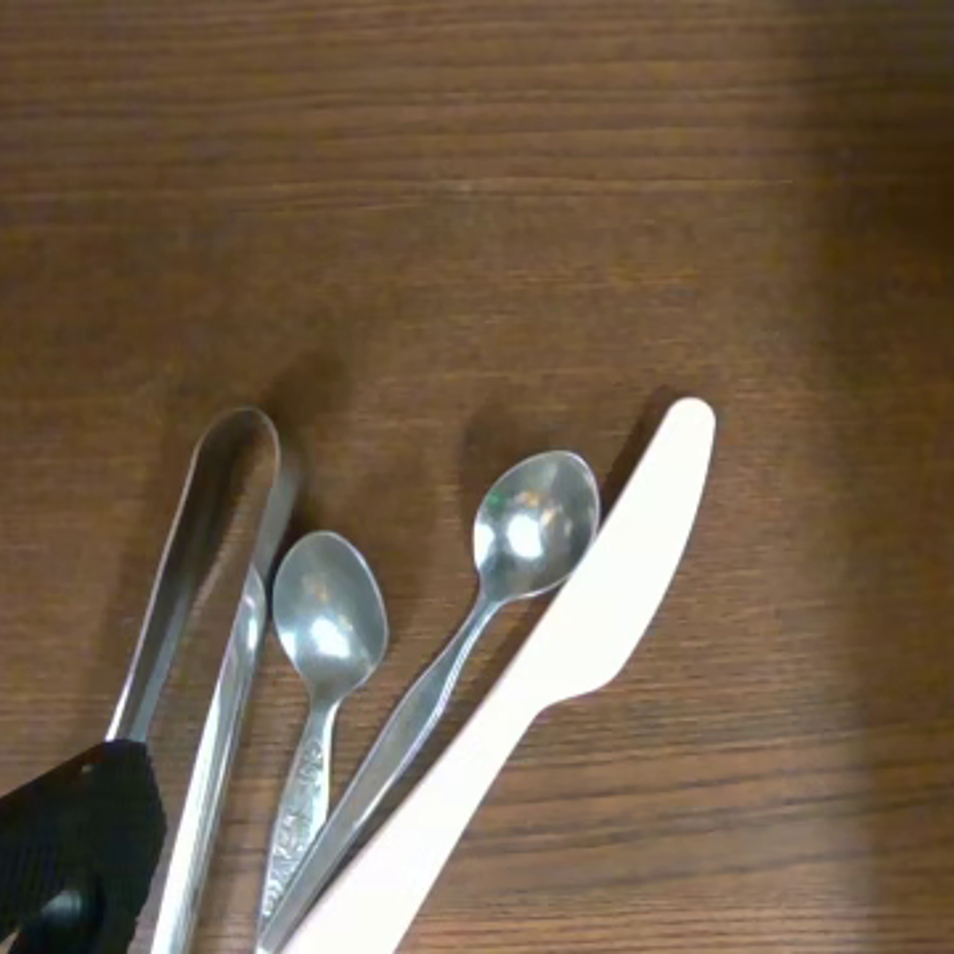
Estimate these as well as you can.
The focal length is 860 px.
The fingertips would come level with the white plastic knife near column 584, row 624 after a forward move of 0.10 meters.
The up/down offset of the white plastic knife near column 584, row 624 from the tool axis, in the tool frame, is 0.05 meters down.
